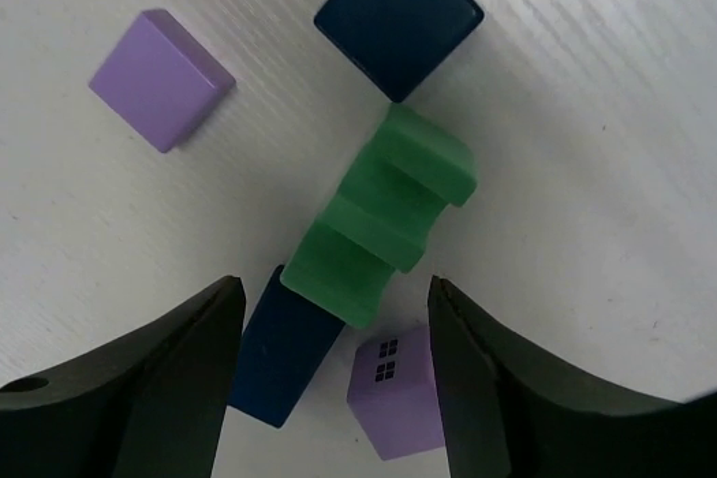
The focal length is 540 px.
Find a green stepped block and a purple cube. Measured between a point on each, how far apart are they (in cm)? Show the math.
Green stepped block: at (414, 168), depth ≈ 14.0 cm
Purple cube: at (161, 82), depth ≈ 15.4 cm
Offset across the image ≈ 7.6 cm
Depth offset = 15.4 − 14.0 = 1.4 cm
Total distance = √(offset across the image² + depth offset²) = √(7.6² + 1.4²) = 7.7 cm
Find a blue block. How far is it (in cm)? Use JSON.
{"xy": [399, 14], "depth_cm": 12.4}
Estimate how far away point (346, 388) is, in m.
0.211
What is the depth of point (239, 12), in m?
0.156
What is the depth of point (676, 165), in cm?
15.8
